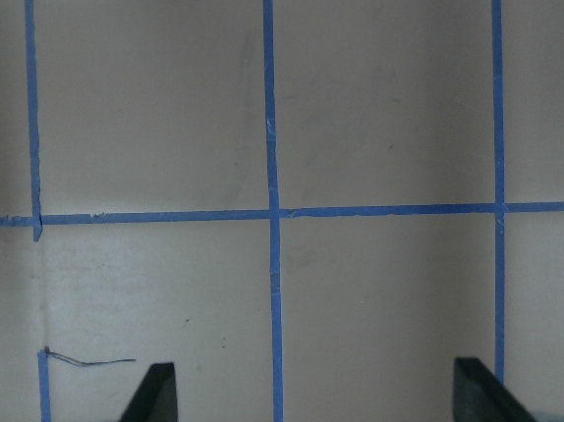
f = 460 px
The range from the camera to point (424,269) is 485 mm.
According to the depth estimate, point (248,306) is 482 mm from the camera.
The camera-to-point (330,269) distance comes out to 482 mm.
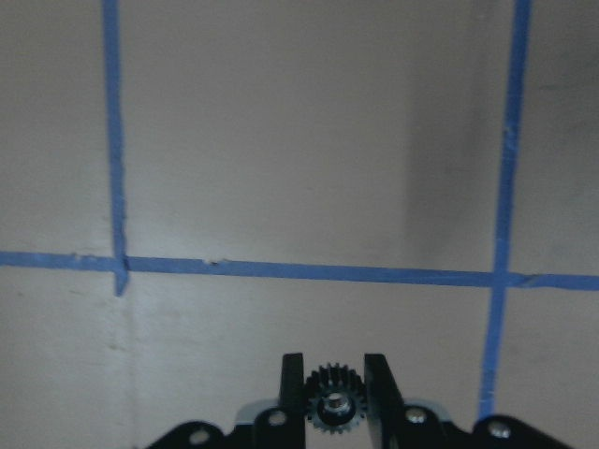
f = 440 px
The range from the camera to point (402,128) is 265 mm.
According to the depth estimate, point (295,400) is 124 mm from the camera.
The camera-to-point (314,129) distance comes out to 267 mm.
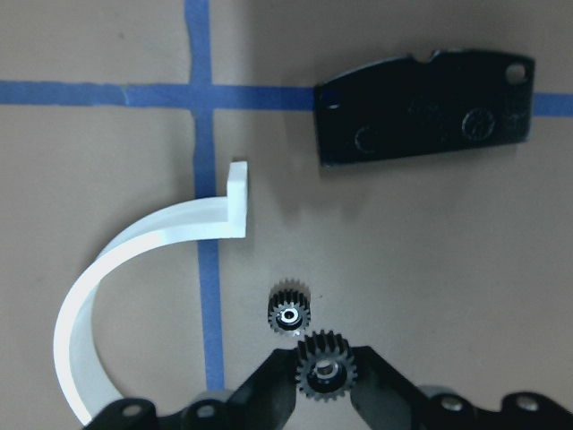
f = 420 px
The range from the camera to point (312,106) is 178 mm.
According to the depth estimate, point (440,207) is 197 mm from the camera.
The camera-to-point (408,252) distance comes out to 205 mm.
